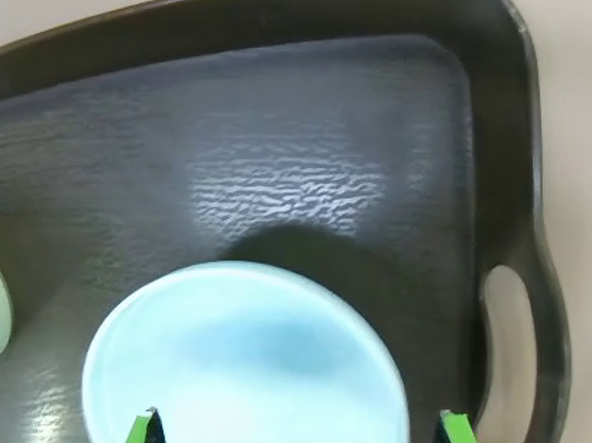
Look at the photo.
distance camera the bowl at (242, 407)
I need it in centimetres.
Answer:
15.8
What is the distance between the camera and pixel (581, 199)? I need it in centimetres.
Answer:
17.7
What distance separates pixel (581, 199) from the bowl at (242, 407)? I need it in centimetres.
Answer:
14.2
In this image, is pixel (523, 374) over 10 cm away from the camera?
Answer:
yes
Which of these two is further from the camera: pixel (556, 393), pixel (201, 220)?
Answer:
pixel (201, 220)
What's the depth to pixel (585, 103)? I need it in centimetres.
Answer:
17.1
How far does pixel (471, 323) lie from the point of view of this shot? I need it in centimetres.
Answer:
19.2
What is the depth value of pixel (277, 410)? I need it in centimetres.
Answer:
15.5
